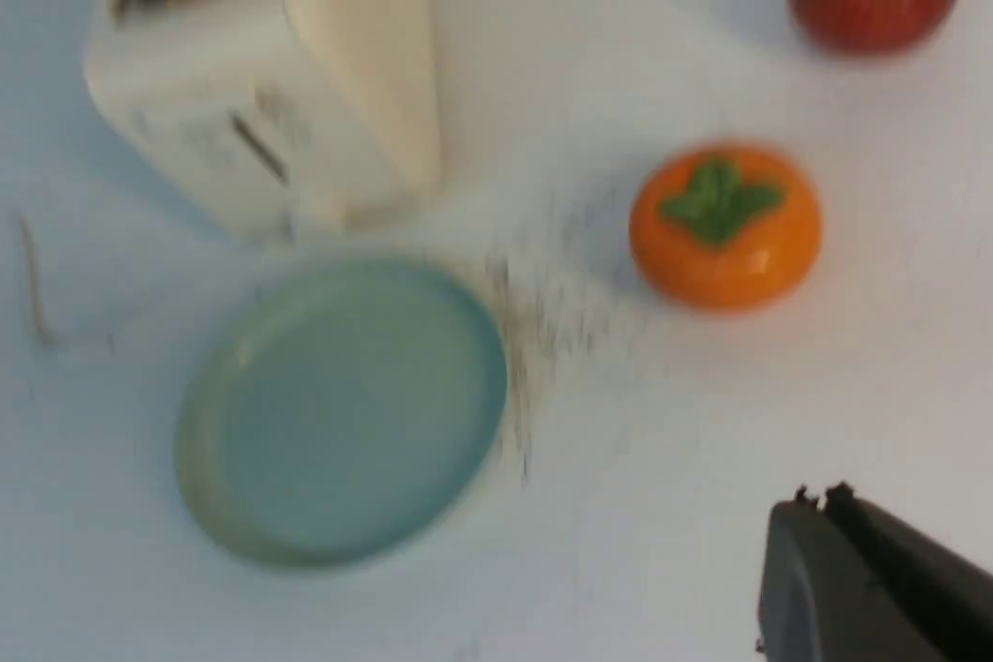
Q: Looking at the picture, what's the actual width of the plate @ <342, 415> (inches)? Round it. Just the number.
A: 7
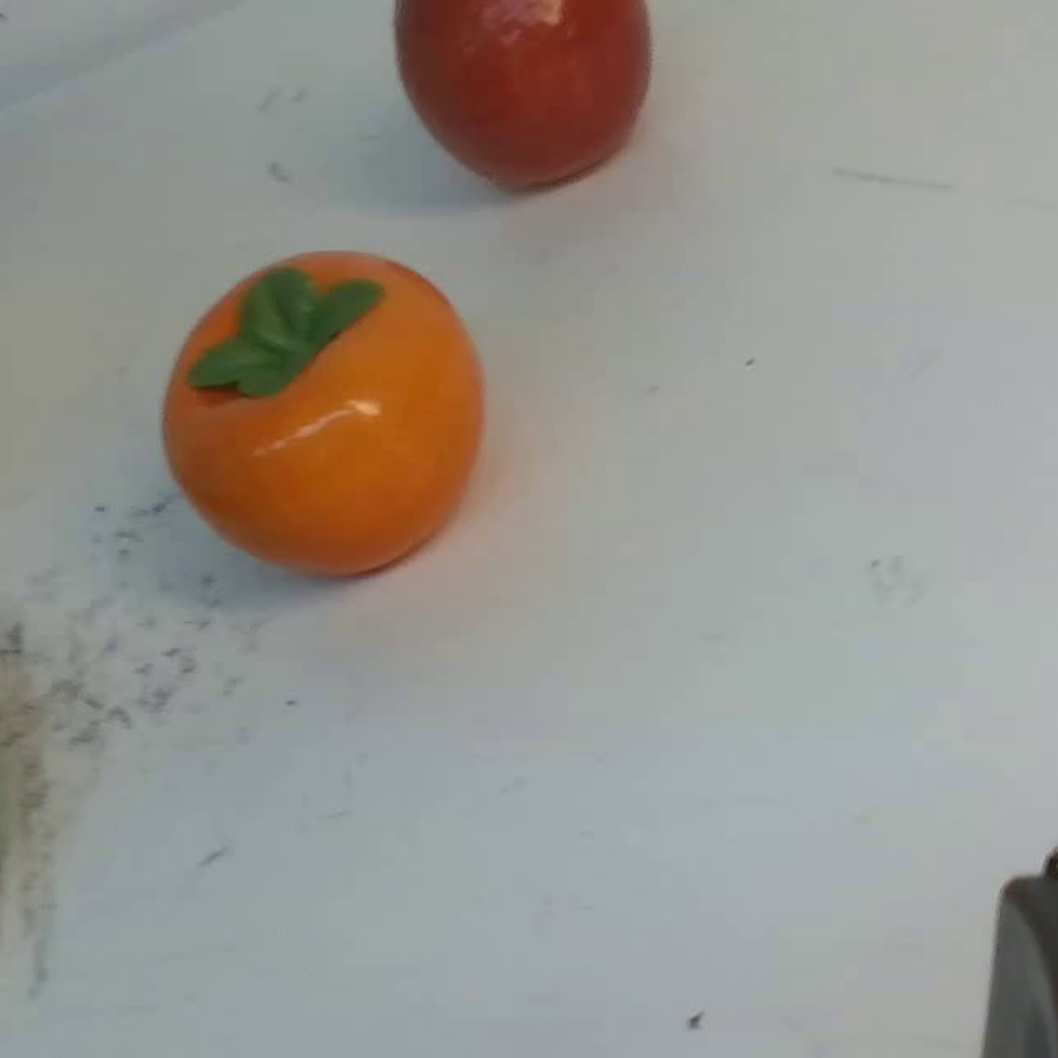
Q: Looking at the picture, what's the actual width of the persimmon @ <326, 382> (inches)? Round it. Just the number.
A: 3
